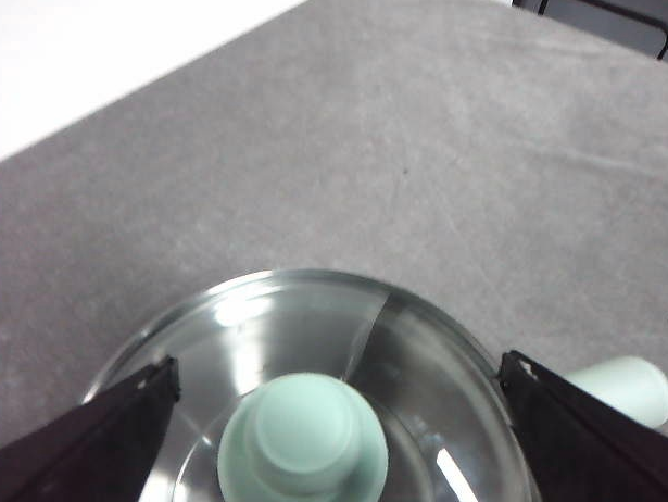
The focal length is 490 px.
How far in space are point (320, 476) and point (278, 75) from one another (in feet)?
1.60

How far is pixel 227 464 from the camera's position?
14.5 centimetres

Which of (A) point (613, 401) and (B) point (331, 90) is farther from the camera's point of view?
(B) point (331, 90)

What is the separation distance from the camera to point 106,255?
38.6cm

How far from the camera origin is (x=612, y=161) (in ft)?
1.58

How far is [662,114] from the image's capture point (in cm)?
53.0

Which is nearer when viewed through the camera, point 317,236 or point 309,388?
point 309,388

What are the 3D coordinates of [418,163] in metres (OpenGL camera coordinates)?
(0.080, 0.083, -0.467)

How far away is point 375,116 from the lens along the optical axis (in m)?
0.51

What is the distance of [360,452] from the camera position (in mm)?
141

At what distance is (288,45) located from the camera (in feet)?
1.91

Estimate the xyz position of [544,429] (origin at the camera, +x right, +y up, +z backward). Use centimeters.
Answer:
(4.2, -3.6, -9.9)

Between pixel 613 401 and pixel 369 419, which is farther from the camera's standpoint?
pixel 613 401

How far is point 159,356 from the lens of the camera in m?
0.19

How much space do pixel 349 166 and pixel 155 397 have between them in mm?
372

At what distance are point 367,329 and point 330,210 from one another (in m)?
0.22

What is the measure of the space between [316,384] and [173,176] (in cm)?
34.8

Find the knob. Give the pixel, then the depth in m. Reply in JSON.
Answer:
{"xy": [302, 447], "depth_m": 0.131}
